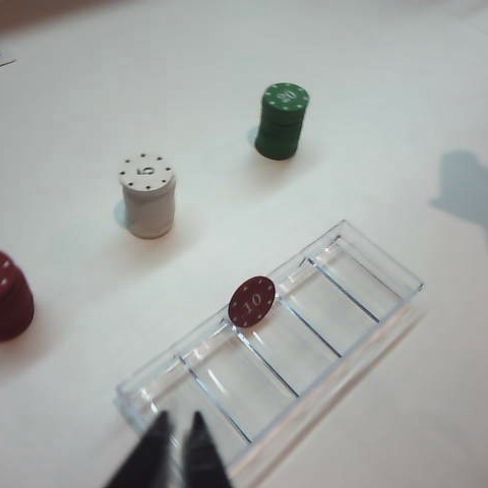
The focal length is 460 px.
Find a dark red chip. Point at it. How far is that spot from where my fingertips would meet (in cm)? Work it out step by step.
Where the fingertips would meet: at (179, 430), depth ≈ 9.5 cm
Dark red chip: at (253, 301), depth ≈ 30.8 cm
Ahead = object depth - fingertip depth = 30.8 - 9.5 = 21.3 cm
Right of the fingertips ≈ 2.9 cm
Down from the fingertips ≈ 0.0 cm
Distance = sqrt(ahead^2 + right^2 + down^2) = sqrt(21.3^2 + 2.9^2 + 0.0^2) = 21.5 cm
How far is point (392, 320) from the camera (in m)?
0.331
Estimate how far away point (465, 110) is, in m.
0.488
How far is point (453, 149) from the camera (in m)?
0.447
